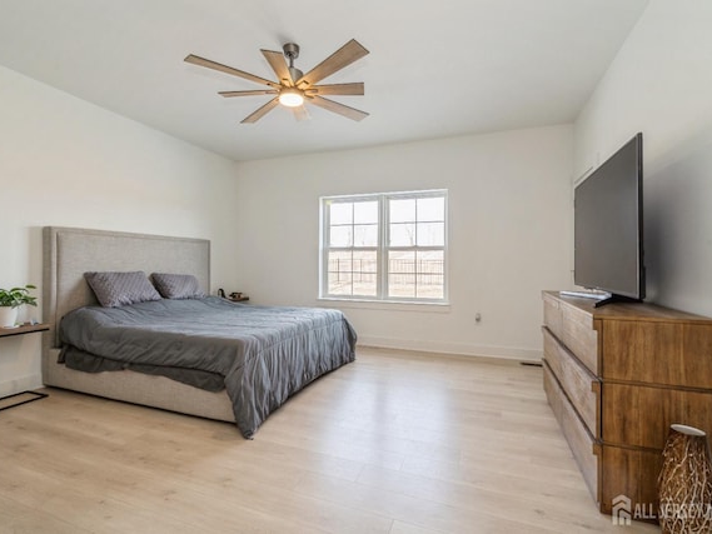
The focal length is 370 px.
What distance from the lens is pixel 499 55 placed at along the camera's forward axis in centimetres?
280

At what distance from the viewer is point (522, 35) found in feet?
8.40

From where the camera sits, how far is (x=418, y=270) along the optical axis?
15.9ft

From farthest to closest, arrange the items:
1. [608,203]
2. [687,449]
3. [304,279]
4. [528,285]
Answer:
[304,279], [528,285], [608,203], [687,449]

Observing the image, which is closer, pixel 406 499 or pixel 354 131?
pixel 406 499

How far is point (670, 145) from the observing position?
206 cm

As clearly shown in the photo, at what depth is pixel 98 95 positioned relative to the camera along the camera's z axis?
3396mm

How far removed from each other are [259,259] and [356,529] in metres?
4.42

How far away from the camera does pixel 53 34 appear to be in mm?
2478

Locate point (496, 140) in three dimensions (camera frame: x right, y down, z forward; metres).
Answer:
(1.65, -1.49, 4.43)

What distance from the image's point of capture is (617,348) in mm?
1660

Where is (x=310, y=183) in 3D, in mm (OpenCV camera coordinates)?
(-650, -1194, 5250)

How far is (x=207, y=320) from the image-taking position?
3306 millimetres

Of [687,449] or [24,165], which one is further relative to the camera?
[24,165]

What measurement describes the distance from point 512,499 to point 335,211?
4.10m

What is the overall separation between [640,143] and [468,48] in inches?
57.2

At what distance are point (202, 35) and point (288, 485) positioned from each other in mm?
2859

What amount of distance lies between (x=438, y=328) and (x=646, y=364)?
3.05 metres

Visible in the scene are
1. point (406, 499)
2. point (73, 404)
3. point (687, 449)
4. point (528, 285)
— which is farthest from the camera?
point (528, 285)

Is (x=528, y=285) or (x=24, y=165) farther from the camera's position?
(x=528, y=285)

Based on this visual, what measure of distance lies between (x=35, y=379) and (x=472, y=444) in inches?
143

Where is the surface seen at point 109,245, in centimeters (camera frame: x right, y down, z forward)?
(-253, -22, 370)

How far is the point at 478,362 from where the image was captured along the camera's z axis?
13.9 ft
